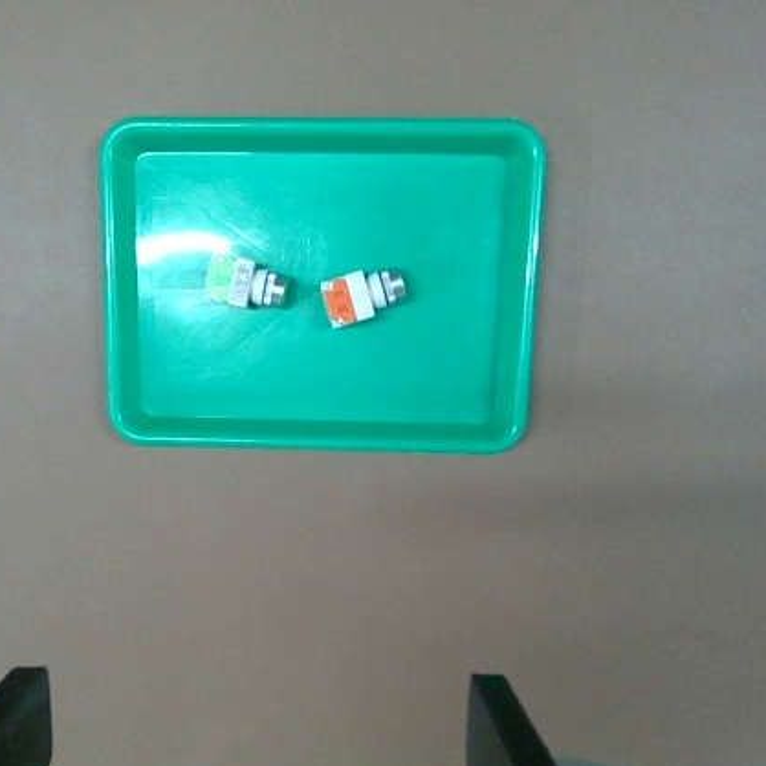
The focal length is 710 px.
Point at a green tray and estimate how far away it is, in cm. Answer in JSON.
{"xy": [435, 200], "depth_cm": 56.0}
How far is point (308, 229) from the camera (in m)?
0.569
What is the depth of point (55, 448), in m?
0.612
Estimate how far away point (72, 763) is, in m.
0.672
